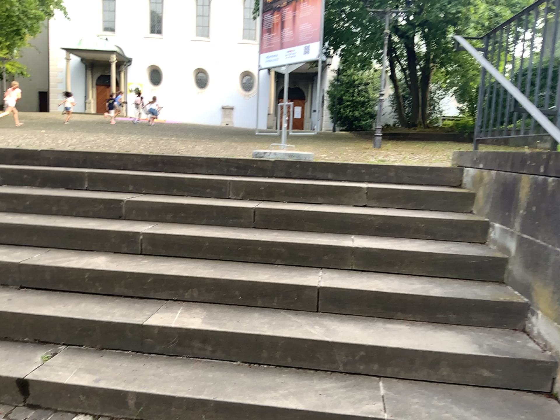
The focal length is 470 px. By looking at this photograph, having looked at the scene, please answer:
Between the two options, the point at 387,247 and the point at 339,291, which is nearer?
the point at 339,291

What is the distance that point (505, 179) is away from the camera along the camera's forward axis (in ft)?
9.17

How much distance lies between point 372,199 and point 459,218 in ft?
1.95

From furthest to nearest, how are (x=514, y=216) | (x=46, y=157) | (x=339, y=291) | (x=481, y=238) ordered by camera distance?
(x=46, y=157) → (x=481, y=238) → (x=514, y=216) → (x=339, y=291)

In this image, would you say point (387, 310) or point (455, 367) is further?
point (387, 310)

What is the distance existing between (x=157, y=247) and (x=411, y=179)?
1859 mm

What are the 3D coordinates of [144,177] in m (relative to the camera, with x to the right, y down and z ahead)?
(-1.02, -0.26, 3.63)

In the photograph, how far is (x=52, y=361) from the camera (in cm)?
208

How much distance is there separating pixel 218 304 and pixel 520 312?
58.5 inches

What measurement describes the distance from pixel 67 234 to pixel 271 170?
1.55m

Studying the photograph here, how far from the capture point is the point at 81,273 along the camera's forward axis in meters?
2.63

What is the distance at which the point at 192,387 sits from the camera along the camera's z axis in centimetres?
194

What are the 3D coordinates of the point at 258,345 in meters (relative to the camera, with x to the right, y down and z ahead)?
(-0.08, 0.63, 2.17)

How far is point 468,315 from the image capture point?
2.26 m

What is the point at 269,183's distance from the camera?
354 centimetres

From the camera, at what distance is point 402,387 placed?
197 cm

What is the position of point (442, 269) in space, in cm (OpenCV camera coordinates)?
(92, 33, 259)

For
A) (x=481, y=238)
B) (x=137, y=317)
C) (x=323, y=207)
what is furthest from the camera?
(x=323, y=207)

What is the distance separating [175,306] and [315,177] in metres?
1.59

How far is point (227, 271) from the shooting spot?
8.77 ft

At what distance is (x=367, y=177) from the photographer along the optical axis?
11.4 ft

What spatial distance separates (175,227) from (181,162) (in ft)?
3.36
